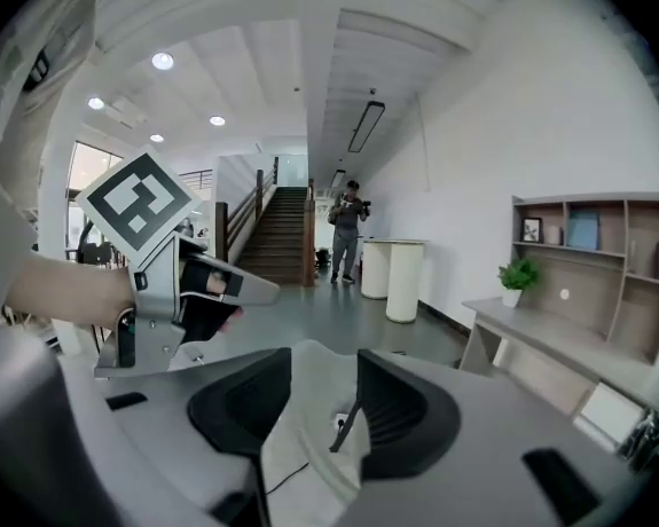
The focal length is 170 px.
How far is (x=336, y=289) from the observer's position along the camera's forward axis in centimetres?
261.0

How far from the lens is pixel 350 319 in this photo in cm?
157.6

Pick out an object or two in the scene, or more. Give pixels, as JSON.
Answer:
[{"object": "desk", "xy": [556, 345]}]

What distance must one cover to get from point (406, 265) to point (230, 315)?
4.835 feet

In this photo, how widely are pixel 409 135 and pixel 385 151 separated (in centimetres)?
82.0

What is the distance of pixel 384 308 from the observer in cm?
182.6

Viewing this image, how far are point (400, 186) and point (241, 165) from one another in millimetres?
3171

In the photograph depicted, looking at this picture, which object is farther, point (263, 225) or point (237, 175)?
point (263, 225)

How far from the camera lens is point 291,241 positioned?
366.2 centimetres

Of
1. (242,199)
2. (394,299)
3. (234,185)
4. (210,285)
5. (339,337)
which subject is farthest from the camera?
(242,199)

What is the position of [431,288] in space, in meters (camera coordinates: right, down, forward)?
(1.058, 0.253, 1.649)

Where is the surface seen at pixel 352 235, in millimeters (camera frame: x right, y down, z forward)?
(415, -507, 3079)

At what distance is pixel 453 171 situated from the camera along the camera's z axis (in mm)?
1260

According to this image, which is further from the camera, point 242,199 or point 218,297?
point 242,199

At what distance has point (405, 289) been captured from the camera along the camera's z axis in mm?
1446

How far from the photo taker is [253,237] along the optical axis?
3.654 m

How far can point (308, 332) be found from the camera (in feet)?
4.235

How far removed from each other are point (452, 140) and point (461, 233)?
85.4 cm
